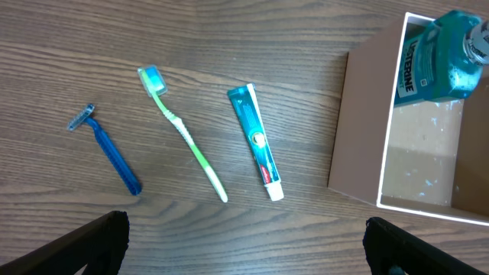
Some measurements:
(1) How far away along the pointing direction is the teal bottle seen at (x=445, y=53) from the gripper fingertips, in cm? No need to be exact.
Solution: 14 cm in the pointing direction.
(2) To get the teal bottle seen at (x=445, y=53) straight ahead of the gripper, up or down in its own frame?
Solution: The gripper should go up.
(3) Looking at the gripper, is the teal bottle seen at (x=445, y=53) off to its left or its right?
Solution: The teal bottle seen at (x=445, y=53)? right.
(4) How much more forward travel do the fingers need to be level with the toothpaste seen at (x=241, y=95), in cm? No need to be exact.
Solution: About 23 cm.
